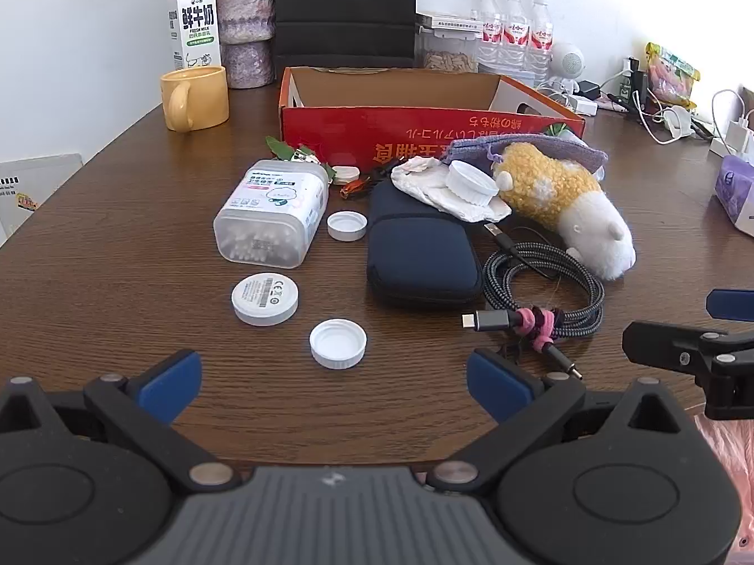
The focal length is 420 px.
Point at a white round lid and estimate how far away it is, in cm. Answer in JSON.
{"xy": [264, 298], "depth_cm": 24.5}
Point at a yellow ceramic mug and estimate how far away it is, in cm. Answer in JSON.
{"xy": [195, 94], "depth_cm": 50.8}
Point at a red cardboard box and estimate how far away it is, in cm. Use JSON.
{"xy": [360, 119], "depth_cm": 36.9}
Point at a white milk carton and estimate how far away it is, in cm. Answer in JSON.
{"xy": [192, 24], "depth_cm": 61.6}
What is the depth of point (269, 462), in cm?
16.7
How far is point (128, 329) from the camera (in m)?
0.234
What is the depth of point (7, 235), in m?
1.067
